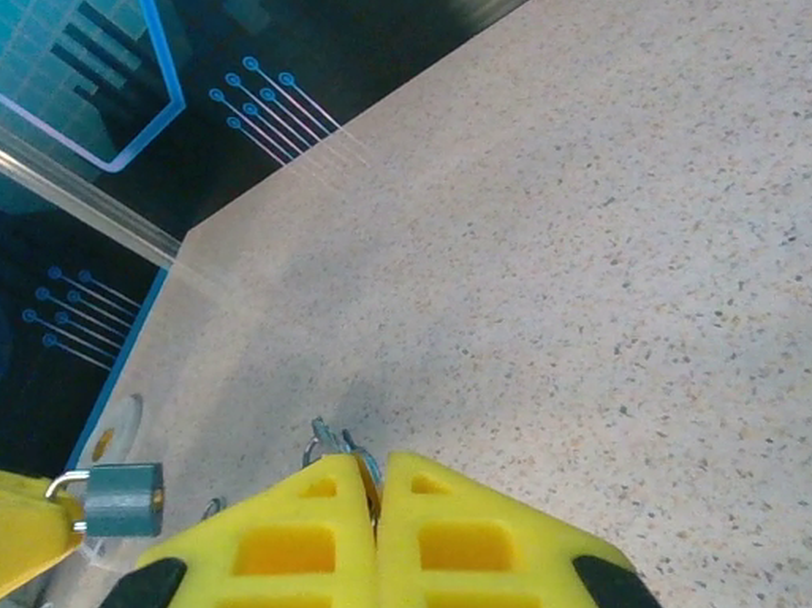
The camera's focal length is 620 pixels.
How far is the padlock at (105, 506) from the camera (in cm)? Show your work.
Actual size ≈ 2.3 cm
Endpoints: (105, 466), (105, 535)
Size in the image = 535 - 466 = 69 px
Distance = focal length × actual size / size in the image = 620 × 2.3 / 69 = 20.7 cm
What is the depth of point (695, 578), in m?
0.221
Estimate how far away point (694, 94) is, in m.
0.351
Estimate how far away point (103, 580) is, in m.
0.560
